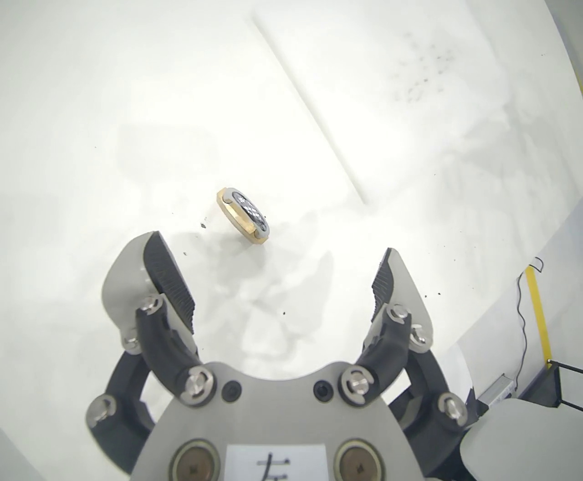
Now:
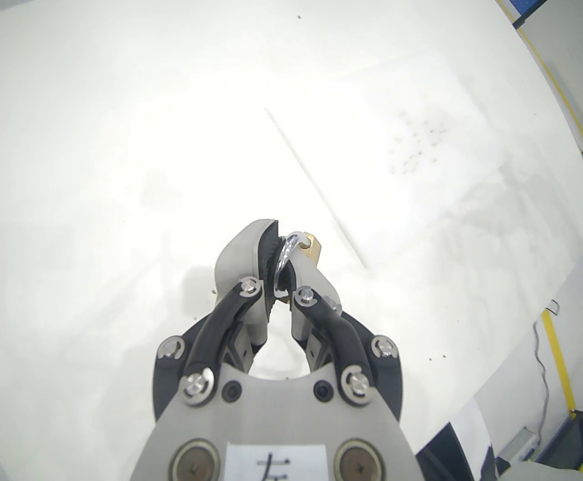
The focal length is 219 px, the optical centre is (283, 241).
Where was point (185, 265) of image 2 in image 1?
[168, 197]
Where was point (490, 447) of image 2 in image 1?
[472, 389]
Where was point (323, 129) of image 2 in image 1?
[320, 45]
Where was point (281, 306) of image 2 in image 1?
[276, 242]
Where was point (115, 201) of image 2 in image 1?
[82, 125]
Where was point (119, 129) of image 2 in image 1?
[83, 43]
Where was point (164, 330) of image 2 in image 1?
hidden
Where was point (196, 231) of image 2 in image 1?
[179, 159]
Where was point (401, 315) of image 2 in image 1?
[399, 253]
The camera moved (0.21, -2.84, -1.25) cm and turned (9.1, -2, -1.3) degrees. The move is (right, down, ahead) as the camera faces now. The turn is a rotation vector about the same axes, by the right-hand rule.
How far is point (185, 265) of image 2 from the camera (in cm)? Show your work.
Match in image 1: (168, 197)
Lens distortion: small
Corrected for the turn = (168, 197) rotated by (-9.1, 2, 1.3) degrees = (180, 230)
Shift in y = 230 - 265 = -35 px
Pixels from centre = 230 - 241 = -11 px
Depth = (focal length · move down - pixels from centre · move ahead) / shift = (219 · (-2.84) - (-11) · (-1.25)) / (-35) = (-621.96 - 13.75) / (-35) = -635.71 / (-35) = 18.2 cm
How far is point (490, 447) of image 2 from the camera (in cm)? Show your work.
Match in image 1: (472, 389)
Lens distortion: too large to triangulate
Depth by eye ≈ 60.2 cm
